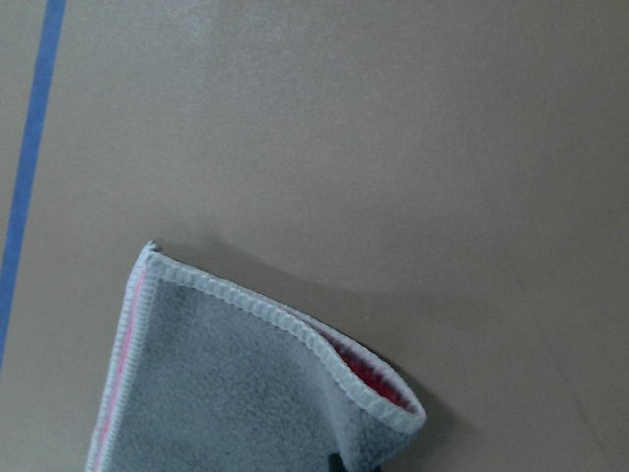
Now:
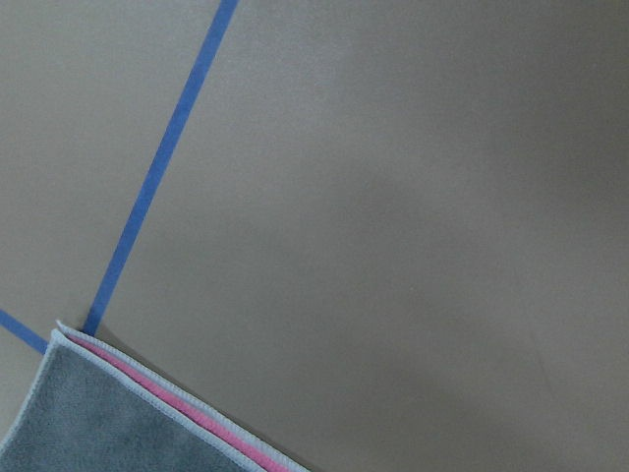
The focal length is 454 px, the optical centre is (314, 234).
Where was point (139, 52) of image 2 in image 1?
out of view
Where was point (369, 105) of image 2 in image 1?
[264, 59]
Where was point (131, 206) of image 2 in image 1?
[2, 254]
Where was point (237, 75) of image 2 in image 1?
[91, 55]
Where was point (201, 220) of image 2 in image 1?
[84, 260]
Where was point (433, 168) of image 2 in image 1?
[370, 133]
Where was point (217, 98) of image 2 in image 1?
[74, 92]
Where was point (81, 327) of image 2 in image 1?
out of view
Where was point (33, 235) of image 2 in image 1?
out of view
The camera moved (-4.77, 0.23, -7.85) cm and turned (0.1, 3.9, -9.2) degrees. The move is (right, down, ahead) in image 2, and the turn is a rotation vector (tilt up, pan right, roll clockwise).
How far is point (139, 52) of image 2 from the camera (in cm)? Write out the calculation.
Same point in image 1: out of view, so can't triangulate
Estimated depth: about 27.7 cm
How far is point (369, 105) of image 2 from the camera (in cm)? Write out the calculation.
Same point in image 1: (264, 59)
Lens distortion: small
Corrected for the turn = (264, 59) rotated by (-0.1, -3.9, 9.2) degrees = (262, 50)
Disparity in x = 262 - 369 = -107 px
Pixels from centre = 262 - 314 = -52 px
Depth = (focal length * move right - pixels from centre * move ahead) / disparity = (454 * (-4.77) - (-52) * (-7.85)) / (-107) = (-2165.58 - 408.2) / (-107) = -2573.78 / (-107) = 24.1 cm
